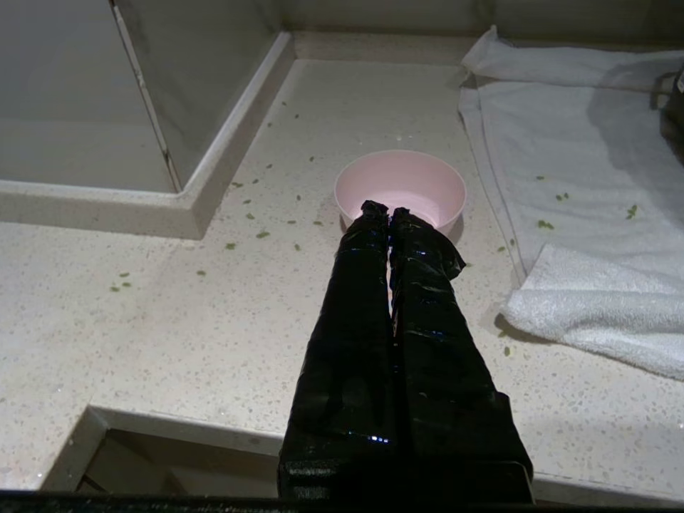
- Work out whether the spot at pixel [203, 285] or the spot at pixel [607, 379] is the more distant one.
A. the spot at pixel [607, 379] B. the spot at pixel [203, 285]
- B.
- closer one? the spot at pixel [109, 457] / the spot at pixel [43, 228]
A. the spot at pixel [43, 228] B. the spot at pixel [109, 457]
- B.
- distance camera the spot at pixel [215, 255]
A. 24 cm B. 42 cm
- B.
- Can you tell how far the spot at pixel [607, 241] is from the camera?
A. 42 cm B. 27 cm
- A.
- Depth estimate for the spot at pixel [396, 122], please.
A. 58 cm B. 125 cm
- A.
